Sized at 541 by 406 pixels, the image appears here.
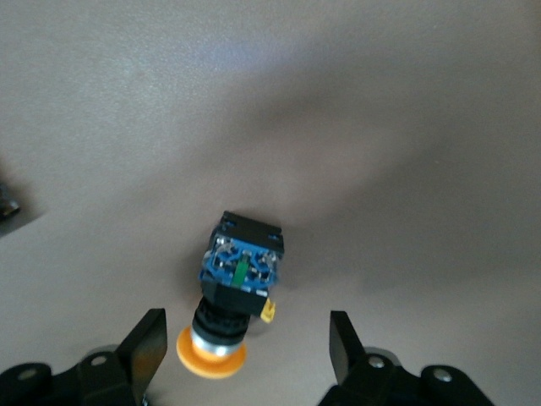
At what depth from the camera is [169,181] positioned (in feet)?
0.541

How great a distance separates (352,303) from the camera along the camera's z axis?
0.189 m

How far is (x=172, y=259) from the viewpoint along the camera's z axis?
18.0 centimetres

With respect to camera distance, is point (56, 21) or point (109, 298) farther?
point (109, 298)

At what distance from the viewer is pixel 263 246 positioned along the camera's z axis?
152mm

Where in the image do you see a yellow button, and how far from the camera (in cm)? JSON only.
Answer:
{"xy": [237, 288], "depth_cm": 15.1}

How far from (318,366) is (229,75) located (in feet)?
0.582

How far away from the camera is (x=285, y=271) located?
0.182 meters

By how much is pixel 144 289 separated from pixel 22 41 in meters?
0.133

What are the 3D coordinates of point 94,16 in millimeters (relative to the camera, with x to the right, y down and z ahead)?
(-77, -81, 139)

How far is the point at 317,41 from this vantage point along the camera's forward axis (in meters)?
0.143

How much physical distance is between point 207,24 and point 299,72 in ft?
0.148

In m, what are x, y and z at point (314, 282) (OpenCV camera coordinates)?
(0.023, 0.044, 0.185)

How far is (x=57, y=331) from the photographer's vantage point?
197 mm

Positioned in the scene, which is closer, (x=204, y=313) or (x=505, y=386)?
(x=204, y=313)

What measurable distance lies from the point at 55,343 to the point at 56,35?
0.174 meters

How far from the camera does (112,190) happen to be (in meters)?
0.166
